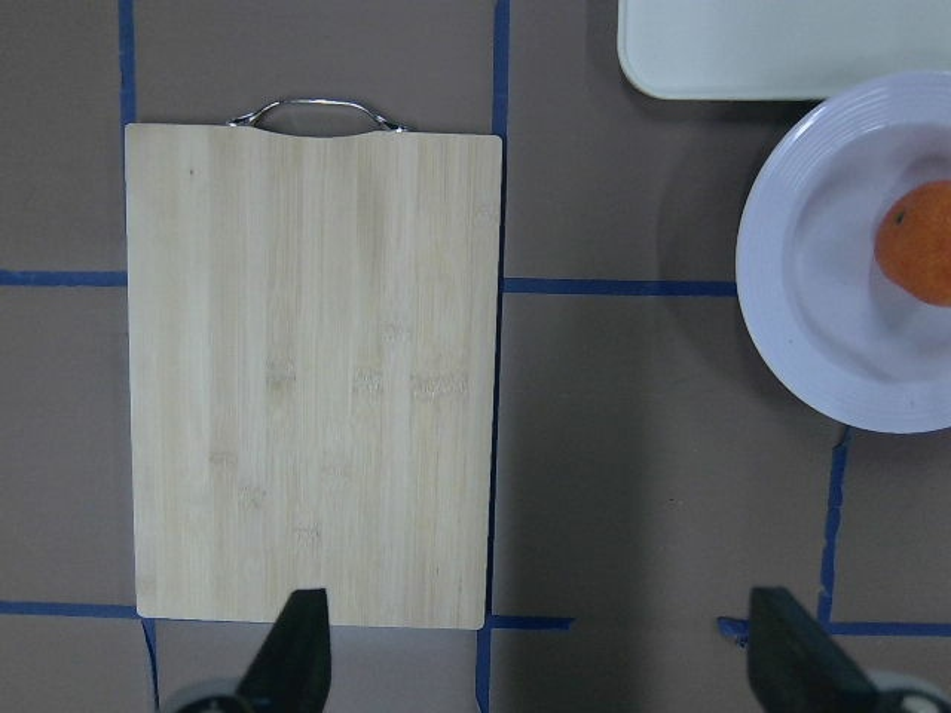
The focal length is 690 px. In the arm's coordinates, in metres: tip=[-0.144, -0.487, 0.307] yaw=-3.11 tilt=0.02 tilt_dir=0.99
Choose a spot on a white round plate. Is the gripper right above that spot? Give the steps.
White round plate: at (850, 342)
Where the gripper would land: (502, 390)
Gap right in the image: about 0.229 m
Gap up in the image: about 0.032 m
Image right, in the arm's axes = (cos(yaw), sin(yaw)) = (cos(-3.11), sin(-3.11)) = (-1.000, -0.032)
Image up, in the arm's axes = (-sin(yaw), cos(yaw)) = (0.032, -1.000)
Move = gap right * image right + gap up * image up = 0.229 * (-1.000, -0.032) + 0.032 * (0.032, -1.000) = (-0.228, -0.039) m
Target = tip + move = (-0.144, -0.487) + (-0.228, -0.039) = (-0.372, -0.526) m
Length of the move = sqrt((-0.228)^2 + (-0.039)^2) = 0.231 m
Lined up (within 0.02 m)? 0.231 >= 0.02, so no
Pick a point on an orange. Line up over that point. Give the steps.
Orange: at (913, 238)
Where the gripper would land: (502, 390)
Gap right in the image: about 0.242 m
Gap up in the image: about 0.097 m
Image right, in the arm's axes = (cos(yaw), sin(yaw)) = (cos(-3.11), sin(-3.11)) = (-1.000, -0.032)
Image up, in the arm's axes = (-sin(yaw), cos(yaw)) = (0.032, -1.000)
Move = gap right * image right + gap up * image up = 0.242 * (-1.000, -0.032) + 0.097 * (0.032, -1.000) = (-0.239, -0.105) m
Target = tip + move = (-0.144, -0.487) + (-0.239, -0.105) = (-0.383, -0.592) m
Length of the move = sqrt((-0.239)^2 + (-0.105)^2) = 0.261 m
Already lined up (within 0.02 m)? 0.261 >= 0.02, so no
